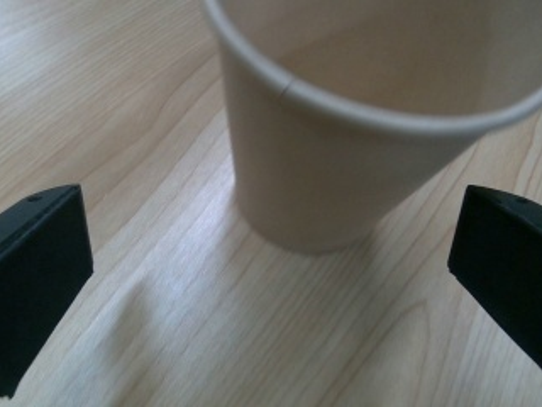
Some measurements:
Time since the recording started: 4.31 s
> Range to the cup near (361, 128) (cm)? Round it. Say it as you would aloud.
six centimetres
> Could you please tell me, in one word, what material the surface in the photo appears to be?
Wood
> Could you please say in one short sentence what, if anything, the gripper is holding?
The gripper is not holding anything.
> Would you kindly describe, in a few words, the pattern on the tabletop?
Light, streaky grain lines
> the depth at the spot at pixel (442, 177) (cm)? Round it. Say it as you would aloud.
sixteen centimetres
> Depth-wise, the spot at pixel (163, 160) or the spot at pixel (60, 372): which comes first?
the spot at pixel (60, 372)
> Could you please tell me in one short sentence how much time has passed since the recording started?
4.31 s have passed since the recording started.
